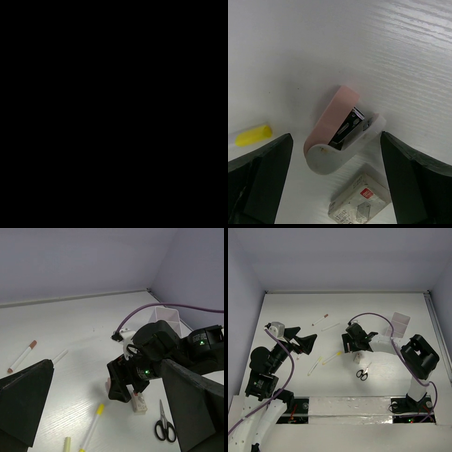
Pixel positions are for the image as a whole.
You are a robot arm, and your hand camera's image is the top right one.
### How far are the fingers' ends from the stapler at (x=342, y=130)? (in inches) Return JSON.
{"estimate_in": 0.6}

